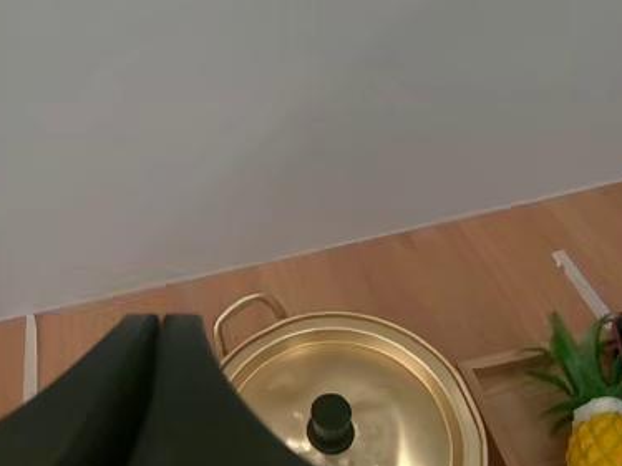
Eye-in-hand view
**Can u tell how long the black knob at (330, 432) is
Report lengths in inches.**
Around 1.3 inches long.

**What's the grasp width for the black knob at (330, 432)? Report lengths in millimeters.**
Roughly 24 millimeters.

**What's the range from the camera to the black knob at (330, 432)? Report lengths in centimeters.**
The black knob at (330, 432) sits about 35.2 centimeters away.

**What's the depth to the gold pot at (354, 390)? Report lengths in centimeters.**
Approximately 39.1 centimeters.

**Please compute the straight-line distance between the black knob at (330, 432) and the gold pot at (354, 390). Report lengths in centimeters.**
My estimate is 4.5 centimeters.

